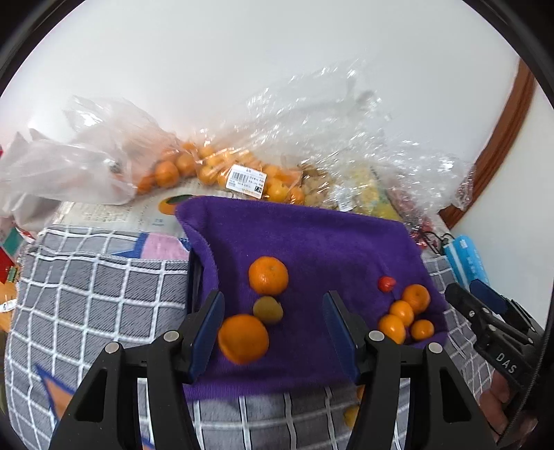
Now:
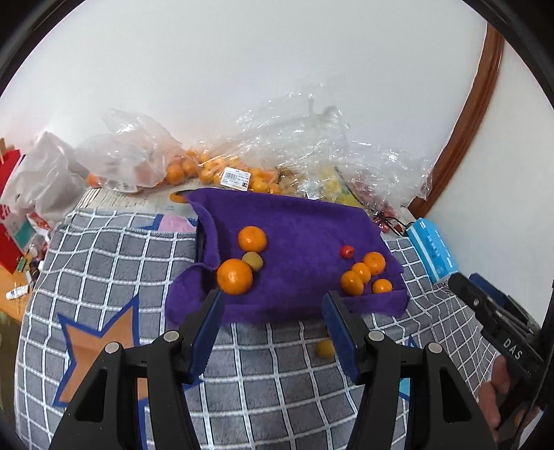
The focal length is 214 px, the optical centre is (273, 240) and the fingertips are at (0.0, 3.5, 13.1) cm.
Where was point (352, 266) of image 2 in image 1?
[392, 305]
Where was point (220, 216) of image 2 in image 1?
[224, 237]
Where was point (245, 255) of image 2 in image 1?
[258, 301]
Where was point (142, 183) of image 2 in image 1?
[119, 191]
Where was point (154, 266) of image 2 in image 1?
[135, 313]
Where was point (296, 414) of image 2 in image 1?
out of view
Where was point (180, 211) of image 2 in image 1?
[172, 227]
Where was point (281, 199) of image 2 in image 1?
[306, 211]
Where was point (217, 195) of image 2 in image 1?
[220, 207]
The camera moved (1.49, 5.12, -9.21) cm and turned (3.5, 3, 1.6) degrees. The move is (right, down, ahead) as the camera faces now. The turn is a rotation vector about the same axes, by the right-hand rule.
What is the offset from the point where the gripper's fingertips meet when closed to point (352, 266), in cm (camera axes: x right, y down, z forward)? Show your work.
Match in image 1: (392, 305)
Lens distortion: too large to triangulate
Depth by eye ~ 32.5 cm
Right of the camera ~ 12.7 cm
Down from the camera ~ 4.2 cm
From the fingertips = (right, down, depth) - fingertips = (12.7, 4.2, 32.5) - (0.0, 3.5, 13.1) = (12.7, 0.7, 19.4) cm
Is that point where the fingertips would close? no
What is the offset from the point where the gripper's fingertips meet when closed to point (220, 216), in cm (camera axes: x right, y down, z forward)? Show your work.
Match in image 1: (224, 237)
Lens distortion: small
Corrected for the turn = (224, 237) rotated by (-3.5, -3, -1.6) degrees = (212, 252)
Parallax in y = 252 - 216 = 36 px
Pixels from centre = 252 - 240 = 12 px
Depth = (focal length * move down - pixels from centre * move ahead) / parallax = (214 * 5.12 - 12 * (-9.21)) / 36 = (1095.68 - (-110.52)) / 36 = 1206.2 / 36 = 33.5 cm
Right of the camera ~ -8.5 cm
Down from the camera ~ -3.8 cm
From the fingertips = (right, down, depth) - fingertips = (-8.5, -3.8, 33.5) - (0.0, 3.5, 13.1) = (-8.5, -7.3, 20.4) cm
Is that point where the fingertips would close? no
